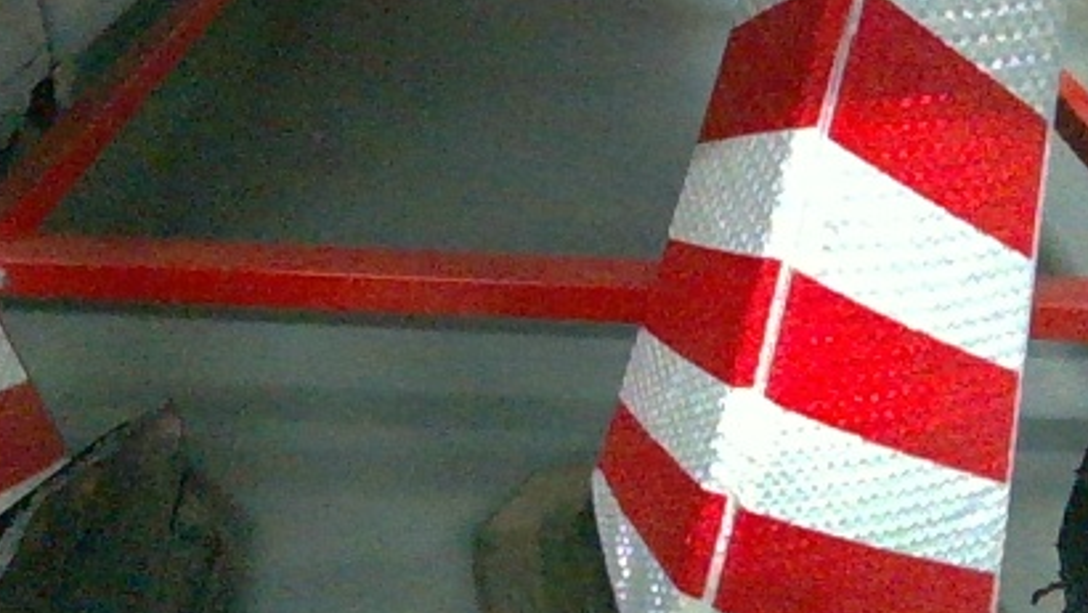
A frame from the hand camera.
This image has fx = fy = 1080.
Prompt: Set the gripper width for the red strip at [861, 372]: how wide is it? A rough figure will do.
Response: Roughly 58 mm.

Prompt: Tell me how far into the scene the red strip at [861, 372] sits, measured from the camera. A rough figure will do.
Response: Roughly 509 mm.

